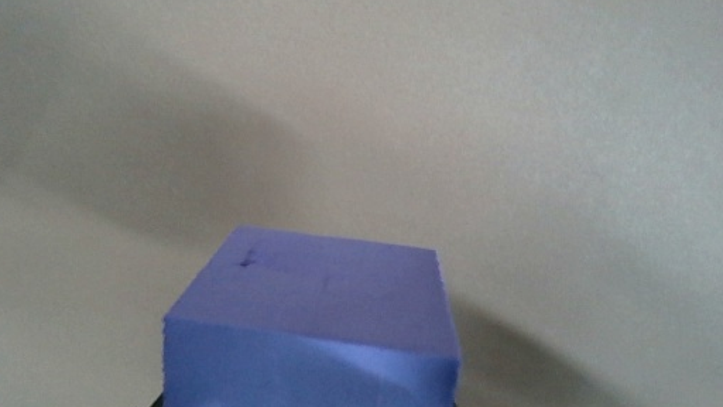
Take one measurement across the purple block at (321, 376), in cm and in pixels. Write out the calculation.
True size ≈ 5.8 cm
Opposite edges: (165, 376), (456, 376)
Size in the image = 456 - 165 = 291 px
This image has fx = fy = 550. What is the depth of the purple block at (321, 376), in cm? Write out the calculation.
Depth = focal length * true size / size in the image = 550 * 5.8 / 291 = 11.0 cm
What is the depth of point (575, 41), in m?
0.237
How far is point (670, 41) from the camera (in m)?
0.237
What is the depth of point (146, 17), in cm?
23.1
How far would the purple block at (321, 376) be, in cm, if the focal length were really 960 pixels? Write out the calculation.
Depth = focal length * true size / size in the image = 960 * 5.8 / 291 = 19.1 cm
